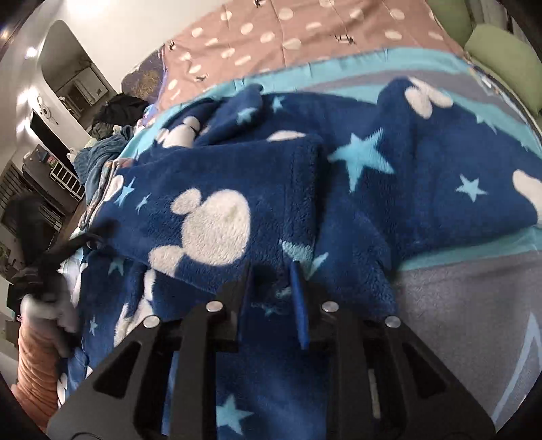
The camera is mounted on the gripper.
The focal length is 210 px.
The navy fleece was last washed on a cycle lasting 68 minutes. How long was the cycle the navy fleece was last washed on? 68 minutes
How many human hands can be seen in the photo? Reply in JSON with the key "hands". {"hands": 1}
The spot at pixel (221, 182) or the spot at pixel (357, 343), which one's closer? the spot at pixel (357, 343)
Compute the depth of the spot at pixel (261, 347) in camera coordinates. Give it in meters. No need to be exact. ~0.09 meters
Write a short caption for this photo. Gripper over navy fleece with stars
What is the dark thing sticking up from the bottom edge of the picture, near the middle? It is a black two-fingered gripper.
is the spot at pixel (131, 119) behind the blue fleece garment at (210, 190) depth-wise yes
